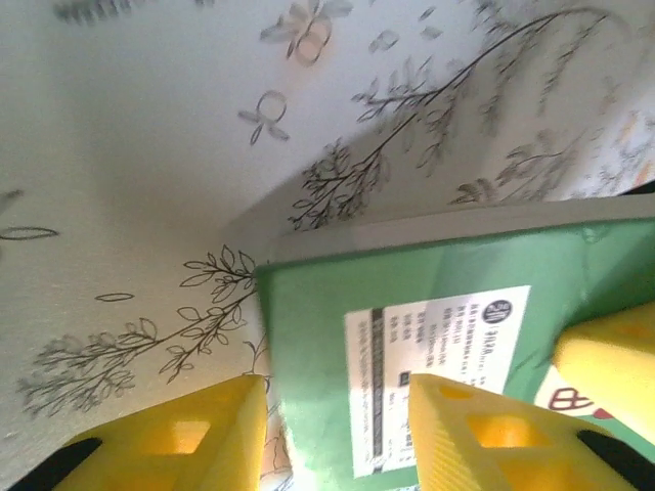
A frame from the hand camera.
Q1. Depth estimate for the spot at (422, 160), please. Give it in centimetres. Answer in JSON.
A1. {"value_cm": 10.6}

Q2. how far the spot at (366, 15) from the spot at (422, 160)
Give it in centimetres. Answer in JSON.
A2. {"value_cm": 4.0}

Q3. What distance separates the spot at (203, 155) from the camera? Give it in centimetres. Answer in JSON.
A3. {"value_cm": 6.9}

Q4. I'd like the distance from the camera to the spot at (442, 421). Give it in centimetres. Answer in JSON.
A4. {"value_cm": 6.8}

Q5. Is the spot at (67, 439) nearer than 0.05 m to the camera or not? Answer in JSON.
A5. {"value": false}

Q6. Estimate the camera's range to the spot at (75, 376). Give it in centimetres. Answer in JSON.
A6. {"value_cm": 7.0}

